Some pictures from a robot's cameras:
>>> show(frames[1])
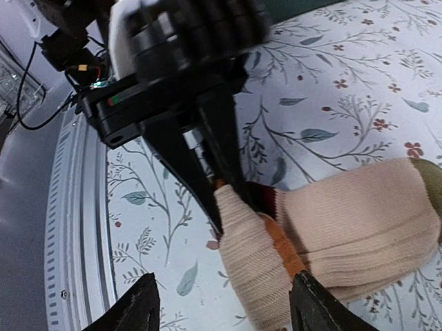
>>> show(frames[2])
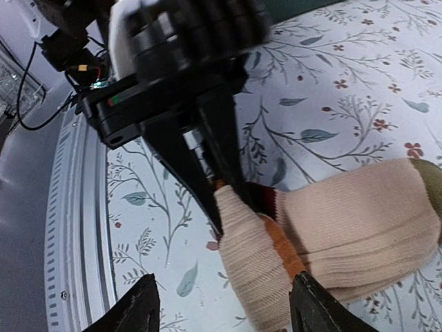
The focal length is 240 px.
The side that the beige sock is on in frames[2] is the right.
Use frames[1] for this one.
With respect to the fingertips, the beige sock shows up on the right side of the frame.
